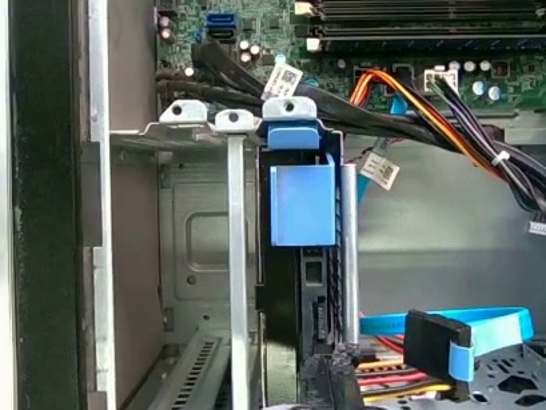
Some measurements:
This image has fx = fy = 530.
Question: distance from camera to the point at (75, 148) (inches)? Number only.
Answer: 6.1

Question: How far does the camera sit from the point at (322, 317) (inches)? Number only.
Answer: 7.1

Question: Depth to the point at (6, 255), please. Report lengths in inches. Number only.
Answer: 13.2

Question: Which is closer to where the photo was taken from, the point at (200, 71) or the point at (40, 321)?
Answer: point at (40, 321)

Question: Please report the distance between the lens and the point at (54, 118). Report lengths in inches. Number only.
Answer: 6.1

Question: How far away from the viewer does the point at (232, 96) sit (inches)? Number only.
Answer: 9.9

